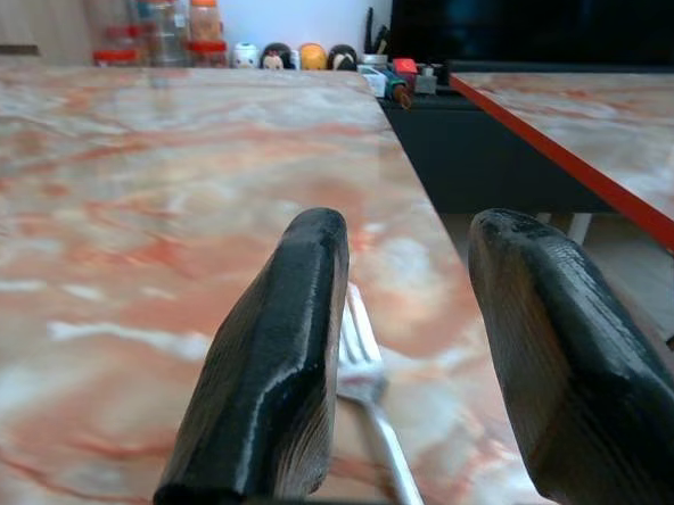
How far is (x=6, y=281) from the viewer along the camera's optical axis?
22.0 cm

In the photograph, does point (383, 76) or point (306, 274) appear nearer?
point (306, 274)

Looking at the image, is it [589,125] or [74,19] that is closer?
[589,125]

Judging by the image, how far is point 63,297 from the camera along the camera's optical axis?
210mm

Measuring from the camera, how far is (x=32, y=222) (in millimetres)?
274

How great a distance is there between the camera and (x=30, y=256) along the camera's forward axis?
0.786 ft

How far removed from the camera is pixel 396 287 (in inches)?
8.88

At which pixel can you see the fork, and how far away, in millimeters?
(361, 364), 178 millimeters

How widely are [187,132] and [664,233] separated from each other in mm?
405

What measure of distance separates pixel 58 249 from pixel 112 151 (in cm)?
16.8

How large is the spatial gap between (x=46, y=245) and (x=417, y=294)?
0.202 metres

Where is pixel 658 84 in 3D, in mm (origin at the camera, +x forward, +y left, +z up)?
(734, -523, 273)

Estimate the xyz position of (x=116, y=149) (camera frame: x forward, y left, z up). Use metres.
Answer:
(0.393, 0.191, 0.089)

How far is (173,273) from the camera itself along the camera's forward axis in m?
0.229

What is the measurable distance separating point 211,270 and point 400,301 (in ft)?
0.316

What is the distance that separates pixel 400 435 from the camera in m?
0.152

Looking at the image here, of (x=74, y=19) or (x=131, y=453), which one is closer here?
(x=131, y=453)

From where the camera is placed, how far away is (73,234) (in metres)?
0.261
